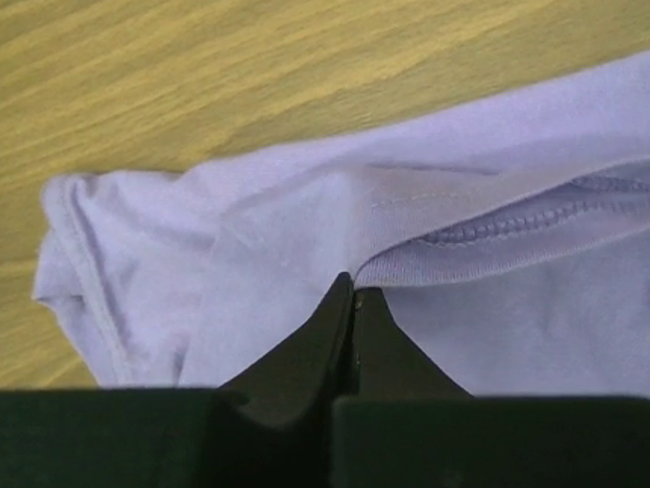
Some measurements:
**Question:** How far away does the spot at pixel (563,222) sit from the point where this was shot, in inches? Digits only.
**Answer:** 5.9

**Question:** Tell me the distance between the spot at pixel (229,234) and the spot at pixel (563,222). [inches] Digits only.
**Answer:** 4.1

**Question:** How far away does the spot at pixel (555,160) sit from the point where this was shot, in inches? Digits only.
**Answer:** 6.2

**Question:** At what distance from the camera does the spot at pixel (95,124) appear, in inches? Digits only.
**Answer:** 9.1

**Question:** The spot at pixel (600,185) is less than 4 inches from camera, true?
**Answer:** no

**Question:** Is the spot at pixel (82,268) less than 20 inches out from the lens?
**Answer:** yes

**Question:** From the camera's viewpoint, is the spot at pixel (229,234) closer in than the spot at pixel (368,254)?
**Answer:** no

